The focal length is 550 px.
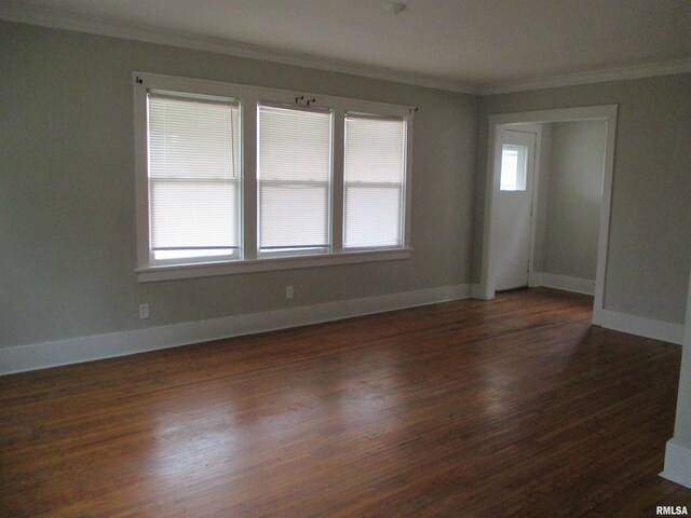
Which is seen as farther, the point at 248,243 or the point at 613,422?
the point at 248,243

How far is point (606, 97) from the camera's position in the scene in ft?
18.0

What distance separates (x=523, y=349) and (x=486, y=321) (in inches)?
38.2

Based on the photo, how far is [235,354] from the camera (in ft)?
15.0

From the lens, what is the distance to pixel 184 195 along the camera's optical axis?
183 inches

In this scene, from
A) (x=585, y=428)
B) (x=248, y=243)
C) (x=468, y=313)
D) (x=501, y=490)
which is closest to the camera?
(x=501, y=490)

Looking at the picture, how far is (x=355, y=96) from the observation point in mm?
5578

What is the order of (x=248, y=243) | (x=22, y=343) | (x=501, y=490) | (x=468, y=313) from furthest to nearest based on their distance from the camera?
(x=468, y=313), (x=248, y=243), (x=22, y=343), (x=501, y=490)

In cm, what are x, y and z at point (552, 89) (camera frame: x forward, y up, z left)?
(595, 184, -224)

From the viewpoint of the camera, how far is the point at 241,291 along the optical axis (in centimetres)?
507

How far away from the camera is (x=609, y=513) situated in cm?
246

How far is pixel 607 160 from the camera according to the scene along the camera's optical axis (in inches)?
217

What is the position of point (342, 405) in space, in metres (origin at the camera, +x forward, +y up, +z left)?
(3.59, -0.96, 0.02)

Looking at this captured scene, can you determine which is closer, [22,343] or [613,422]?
[613,422]

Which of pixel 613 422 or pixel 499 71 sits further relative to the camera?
pixel 499 71

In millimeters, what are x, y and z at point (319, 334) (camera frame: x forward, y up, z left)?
(5223, -714, 252)

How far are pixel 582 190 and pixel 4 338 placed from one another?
6.75m

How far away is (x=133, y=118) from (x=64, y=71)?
0.56 meters

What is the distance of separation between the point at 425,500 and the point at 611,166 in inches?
167

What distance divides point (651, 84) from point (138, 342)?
17.0ft

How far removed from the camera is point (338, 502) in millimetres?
2506

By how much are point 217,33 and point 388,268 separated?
118 inches

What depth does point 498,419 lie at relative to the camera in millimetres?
3420
